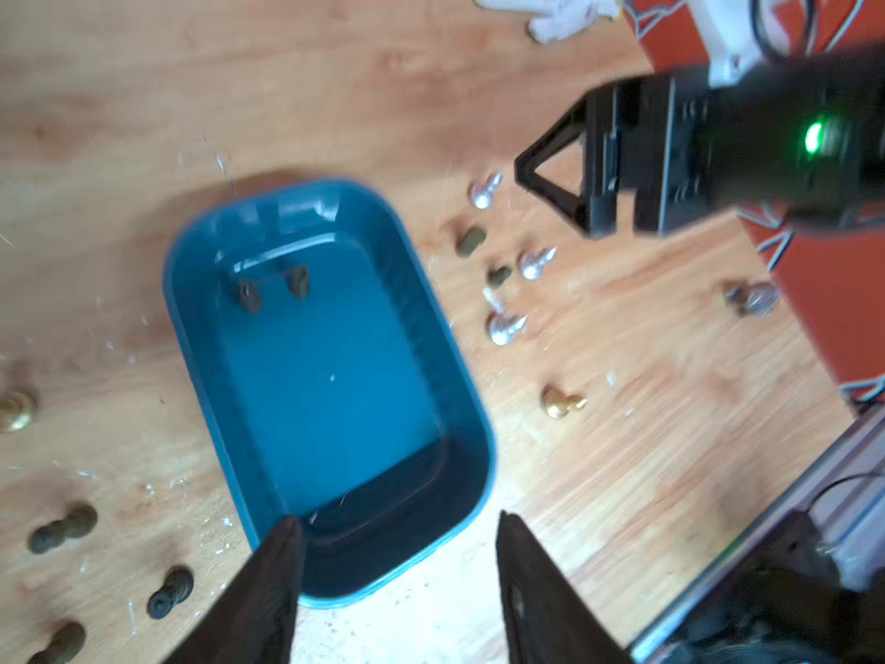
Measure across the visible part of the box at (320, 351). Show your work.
True size: about 24.7 cm
Edge pixels: (264, 194), (401, 572)
Apparent size = sqrt((401 - 264)^2 + (572 - 194)^2) = 402 px
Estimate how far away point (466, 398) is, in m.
0.264
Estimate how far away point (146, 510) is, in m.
0.254
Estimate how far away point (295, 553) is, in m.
0.089
